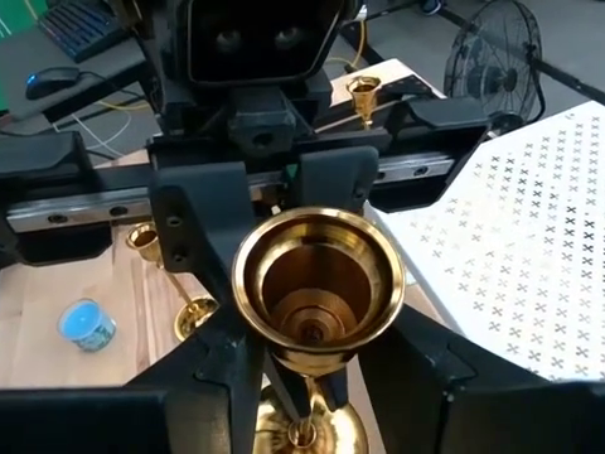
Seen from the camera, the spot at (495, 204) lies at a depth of 32.4 cm.
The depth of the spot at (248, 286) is 8.6 cm.
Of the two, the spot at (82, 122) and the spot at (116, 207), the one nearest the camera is the spot at (116, 207).
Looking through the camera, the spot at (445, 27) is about 259.6 cm away.
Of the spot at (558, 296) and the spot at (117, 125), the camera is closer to the spot at (558, 296).
